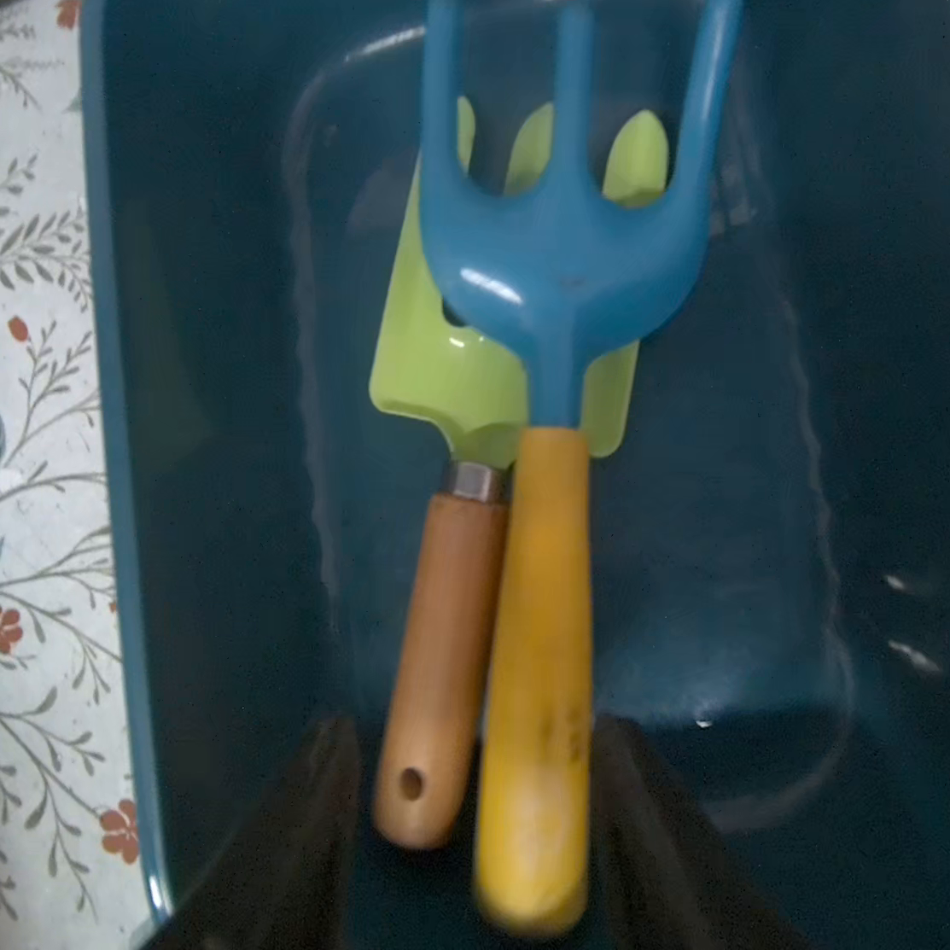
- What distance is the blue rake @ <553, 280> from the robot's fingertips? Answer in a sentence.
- It measures 8.7 cm.
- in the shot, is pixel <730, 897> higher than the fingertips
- No.
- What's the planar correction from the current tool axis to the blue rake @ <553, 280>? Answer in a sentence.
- It's 1.7 cm right and 5.9 cm up in the gripper's frame.
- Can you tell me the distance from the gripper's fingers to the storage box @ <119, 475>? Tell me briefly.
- 8.3 cm from the fingertips.
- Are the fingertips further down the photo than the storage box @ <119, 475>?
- Yes.
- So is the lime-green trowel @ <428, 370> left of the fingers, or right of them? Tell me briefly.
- Going by the photo, left.
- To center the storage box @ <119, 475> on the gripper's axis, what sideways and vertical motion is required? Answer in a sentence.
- Move 6.9 cm left and 3.0 cm up.
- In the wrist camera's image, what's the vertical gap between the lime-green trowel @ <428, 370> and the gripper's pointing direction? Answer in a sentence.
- The lime-green trowel @ <428, 370> is 3.0 cm up.
